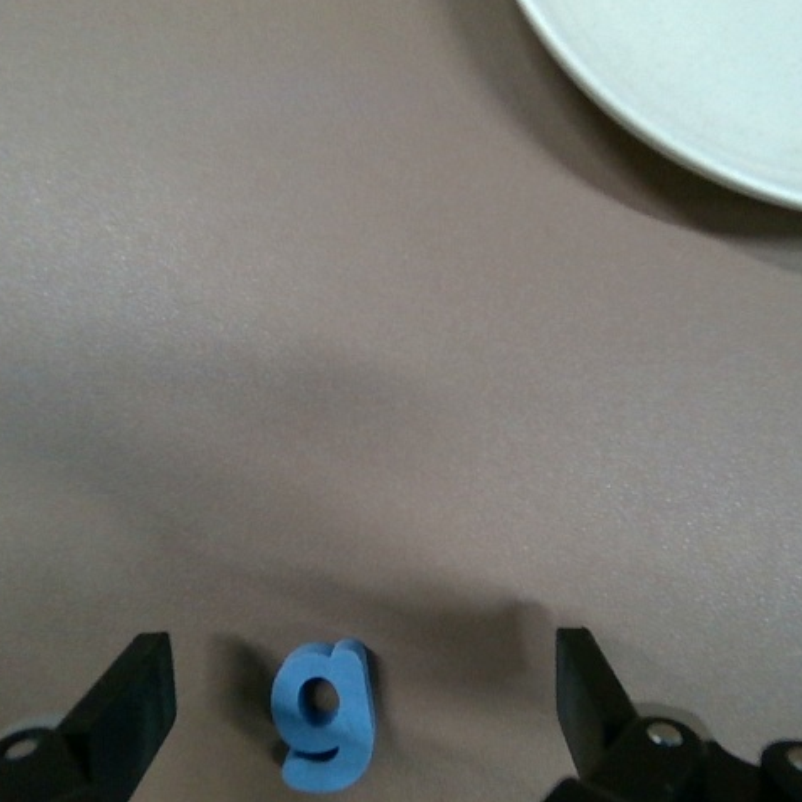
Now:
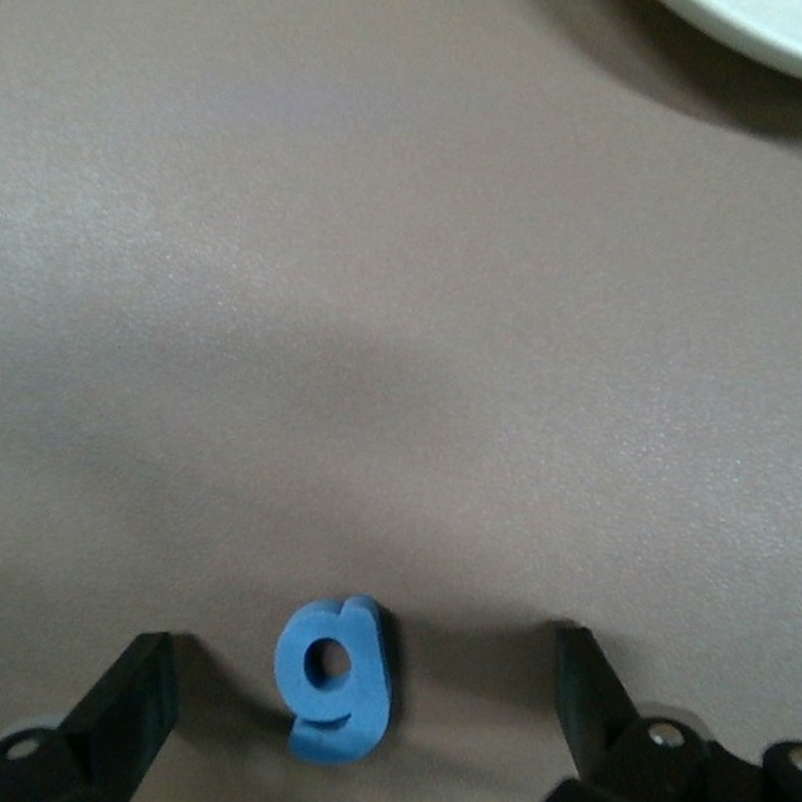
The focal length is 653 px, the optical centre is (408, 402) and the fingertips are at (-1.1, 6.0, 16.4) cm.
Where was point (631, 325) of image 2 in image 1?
[607, 371]
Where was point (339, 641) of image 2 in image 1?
[329, 681]
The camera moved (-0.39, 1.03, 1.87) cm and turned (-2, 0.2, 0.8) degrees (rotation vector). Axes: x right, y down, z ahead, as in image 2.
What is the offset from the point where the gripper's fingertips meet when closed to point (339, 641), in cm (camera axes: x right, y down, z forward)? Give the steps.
Same point in image 1: (329, 681)
Lens distortion: small
Without the rotation = (329, 681) rotated by (2, -0.2, -0.8) degrees = (332, 656)
Disparity in y = 656 − 641 = 15 px
Pixels from centre = 656 − 402 = 254 px
Depth = (focal length × move down − pixels from centre × move ahead) / disparity = (653 × 1.03 − 254 × 1.87) / 15 = (672.59 − 474.98) / 15 = 197.61 / 15 = 13.2 cm
Right of the camera = (x − centre x) × depth / focal length = (339 − 408) × 13.2 / 653 = -1.4 cm
Down from the camera = (y − centre y) × depth / focal length = (641 − 402) × 13.2 / 653 = 4.8 cm
From the fingertips = (right, down, depth) − fingertips = (-1.4, 4.8, 13.2) − (-1.1, 6.0, 16.4) = (-0.3, -1.2, -3.2) cm
Would closing now pinch that exact spot? maybe
